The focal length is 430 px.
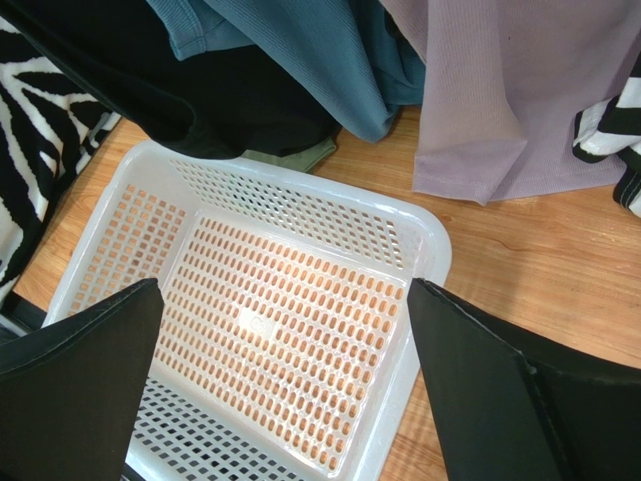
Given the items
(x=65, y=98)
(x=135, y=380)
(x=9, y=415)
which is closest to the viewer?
(x=9, y=415)

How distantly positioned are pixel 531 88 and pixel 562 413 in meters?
0.329

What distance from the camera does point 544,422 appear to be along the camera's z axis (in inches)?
2.89

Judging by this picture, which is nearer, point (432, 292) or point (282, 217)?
point (432, 292)

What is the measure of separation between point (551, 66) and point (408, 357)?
231 millimetres

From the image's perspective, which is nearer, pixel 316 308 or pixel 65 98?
pixel 316 308

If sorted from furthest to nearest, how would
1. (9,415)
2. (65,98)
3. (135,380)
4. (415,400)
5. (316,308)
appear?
1. (65,98)
2. (316,308)
3. (415,400)
4. (135,380)
5. (9,415)

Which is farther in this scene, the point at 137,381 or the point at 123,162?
the point at 123,162

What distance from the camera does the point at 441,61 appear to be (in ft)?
0.779

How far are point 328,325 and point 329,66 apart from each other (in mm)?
229

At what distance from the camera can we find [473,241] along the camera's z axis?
1.280ft

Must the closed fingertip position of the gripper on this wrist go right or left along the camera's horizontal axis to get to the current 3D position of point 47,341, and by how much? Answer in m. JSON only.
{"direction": "left", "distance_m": 0.045}

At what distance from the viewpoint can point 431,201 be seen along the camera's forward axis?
41.4cm

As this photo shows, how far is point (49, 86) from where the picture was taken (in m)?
0.528

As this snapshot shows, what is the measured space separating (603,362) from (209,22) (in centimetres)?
25.4

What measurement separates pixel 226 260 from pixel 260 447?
0.641 ft

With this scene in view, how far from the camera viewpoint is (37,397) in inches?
2.85

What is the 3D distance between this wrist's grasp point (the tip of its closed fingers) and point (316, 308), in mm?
277

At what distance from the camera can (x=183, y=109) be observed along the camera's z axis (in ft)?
0.979

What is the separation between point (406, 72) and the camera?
375 millimetres

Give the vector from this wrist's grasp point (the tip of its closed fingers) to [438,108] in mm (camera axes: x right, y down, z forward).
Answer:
(90, -104, 141)

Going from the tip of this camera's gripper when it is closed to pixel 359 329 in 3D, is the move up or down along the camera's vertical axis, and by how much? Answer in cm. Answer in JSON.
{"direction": "down", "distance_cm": 6.5}

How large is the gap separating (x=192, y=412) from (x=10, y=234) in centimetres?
40.1

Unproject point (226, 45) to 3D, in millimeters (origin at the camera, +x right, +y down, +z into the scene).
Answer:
(-60, -123, 266)

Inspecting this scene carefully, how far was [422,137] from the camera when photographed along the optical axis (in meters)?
0.356

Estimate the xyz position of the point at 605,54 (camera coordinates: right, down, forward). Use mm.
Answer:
(206, -135, 327)

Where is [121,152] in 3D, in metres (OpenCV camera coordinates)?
(-0.291, -0.128, 0.604)
